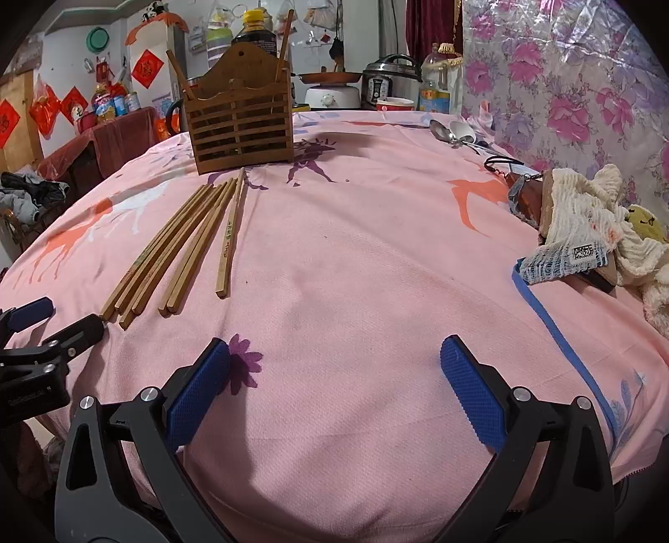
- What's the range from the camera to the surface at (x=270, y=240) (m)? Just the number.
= 0.183
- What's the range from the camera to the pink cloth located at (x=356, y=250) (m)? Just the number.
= 0.169
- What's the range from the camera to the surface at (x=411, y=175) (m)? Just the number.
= 0.260
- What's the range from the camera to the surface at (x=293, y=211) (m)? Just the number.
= 0.214
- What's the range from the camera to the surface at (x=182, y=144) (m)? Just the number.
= 0.576
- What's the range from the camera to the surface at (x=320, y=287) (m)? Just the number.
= 0.145
